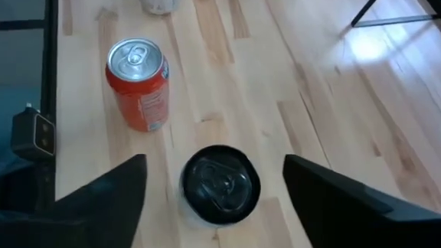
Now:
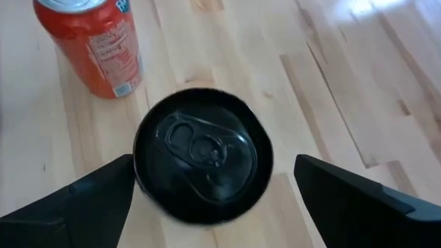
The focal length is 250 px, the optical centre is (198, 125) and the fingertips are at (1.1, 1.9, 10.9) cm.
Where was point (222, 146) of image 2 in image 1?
[231, 180]
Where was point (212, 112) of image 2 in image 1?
[228, 159]
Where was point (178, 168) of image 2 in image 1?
[205, 190]
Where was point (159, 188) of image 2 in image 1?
[194, 201]
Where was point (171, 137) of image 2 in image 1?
[202, 173]
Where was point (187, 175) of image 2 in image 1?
[210, 195]
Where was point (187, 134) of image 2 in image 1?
[211, 172]
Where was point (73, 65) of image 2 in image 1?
[123, 109]
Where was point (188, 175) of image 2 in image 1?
[211, 195]
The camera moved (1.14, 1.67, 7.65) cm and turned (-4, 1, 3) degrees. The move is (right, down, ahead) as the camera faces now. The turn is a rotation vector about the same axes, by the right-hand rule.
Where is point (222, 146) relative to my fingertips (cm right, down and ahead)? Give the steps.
In image 1: (231, 180)
Lens distortion: small, but there's too little parallax to triangulate reliably
Estimated depth ≈ 9.8 cm
Right of the camera = (x − centre x) × depth / focal length = (222 − 198) × 9.8 / 250 = 0.9 cm
Down from the camera = (y − centre y) × depth / focal length = (146 − 125) × 9.8 / 250 = 0.8 cm
Offset = (right, down, depth) − fingertips = (0.9, 0.8, 9.8) − (1.1, 1.9, 10.9) = (-0.2, -1.1, -1.1) cm
Between the fingers? maybe
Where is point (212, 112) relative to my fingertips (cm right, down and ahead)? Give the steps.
In image 1: (228, 159)
Lens distortion: small
With the camera's turn undone = (228, 159) rotated by (4, -1, -3) degrees = (225, 140)
Shift in y = 140 − 112 = 28 px
Pixels from centre = 140 − 125 = 15 px
Depth = (focal length × move down − pixels from centre × move ahead) / shift = (250 × 1.67 − 15 × 7.65) / 28 = (417.5 − 114.75) / 28 = 302.75 / 28 = 10.8 cm
Right of the camera = (x − centre x) × depth / focal length = (212 − 198) × 10.8 / 250 = 0.6 cm
Down from the camera = (y − centre y) × depth / focal length = (112 − 125) × 10.8 / 250 = -0.6 cm
Offset = (right, down, depth) − fingertips = (0.6, -0.6, 10.8) − (1.1, 1.9, 10.9) = (-0.5, -2.5, -0.1) cm
Between the fingers? no
